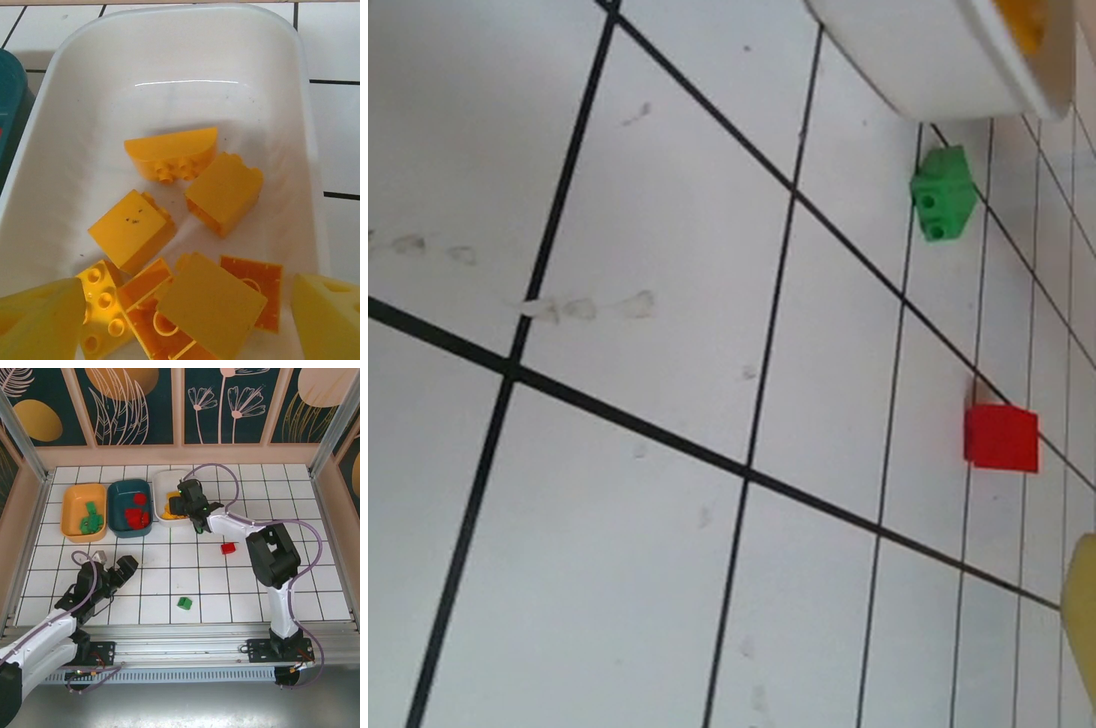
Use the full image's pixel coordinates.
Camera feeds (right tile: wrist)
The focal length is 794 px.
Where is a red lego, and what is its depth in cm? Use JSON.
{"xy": [1000, 435], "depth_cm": 39.1}
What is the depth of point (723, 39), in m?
0.252
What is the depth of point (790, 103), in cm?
28.3
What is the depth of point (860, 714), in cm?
29.3
